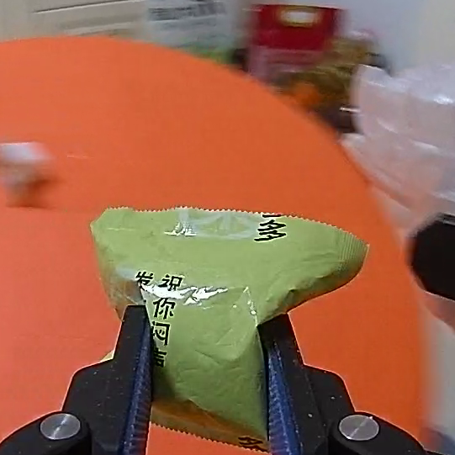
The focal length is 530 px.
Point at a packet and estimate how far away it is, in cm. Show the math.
Location: (208, 276)
Edge pixels: (183, 431), (235, 211)
Size in the image = √((235 − 183)² + (431 − 211)²) = 226 px
Actual size ≈ 5.3 cm
Distance = focal length × actual size / size in the image = 530 × 5.3 / 226 = 12.4 cm
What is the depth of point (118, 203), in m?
0.303
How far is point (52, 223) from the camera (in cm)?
29.2
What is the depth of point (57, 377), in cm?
22.1
